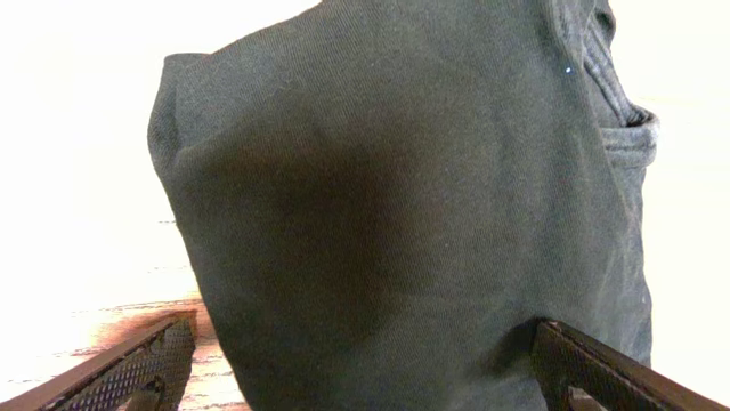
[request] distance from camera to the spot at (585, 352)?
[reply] Depth: 74 mm.
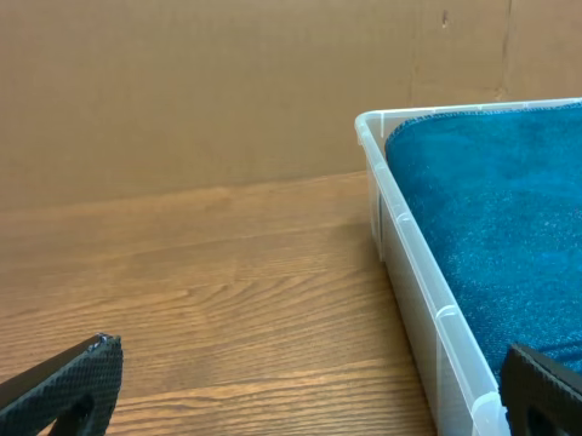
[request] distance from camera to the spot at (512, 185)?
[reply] Depth: 273 mm.
